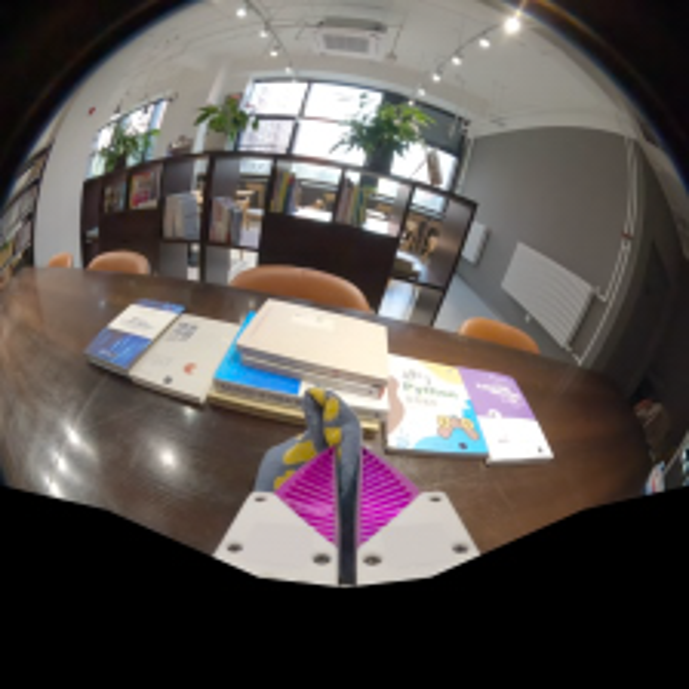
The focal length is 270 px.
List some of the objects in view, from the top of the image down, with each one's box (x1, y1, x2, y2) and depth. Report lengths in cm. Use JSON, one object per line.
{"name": "green potted plant", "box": [332, 92, 434, 172], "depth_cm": 106.0}
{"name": "dark wooden bookshelf", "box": [80, 151, 477, 326], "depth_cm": 137.9}
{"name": "white radiator", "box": [461, 221, 489, 265], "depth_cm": 388.0}
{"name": "white radiator", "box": [501, 243, 594, 348], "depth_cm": 217.1}
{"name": "orange chair", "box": [231, 265, 372, 311], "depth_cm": 78.1}
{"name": "blue book", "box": [86, 298, 185, 372], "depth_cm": 35.9}
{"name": "white book", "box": [237, 298, 388, 397], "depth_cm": 41.1}
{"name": "colorful Python book", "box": [212, 311, 388, 421], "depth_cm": 36.1}
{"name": "blue book", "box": [215, 311, 301, 406], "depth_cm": 36.4}
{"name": "white book", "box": [129, 314, 240, 403], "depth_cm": 39.8}
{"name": "orange chair", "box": [458, 317, 538, 354], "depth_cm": 81.8}
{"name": "colorful Python book", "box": [384, 354, 489, 458], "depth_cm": 45.2}
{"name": "white book", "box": [243, 354, 381, 400], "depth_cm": 38.7}
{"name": "purple white book", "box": [458, 366, 554, 464], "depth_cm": 43.2}
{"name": "beige book", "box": [206, 388, 381, 437], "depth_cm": 36.1}

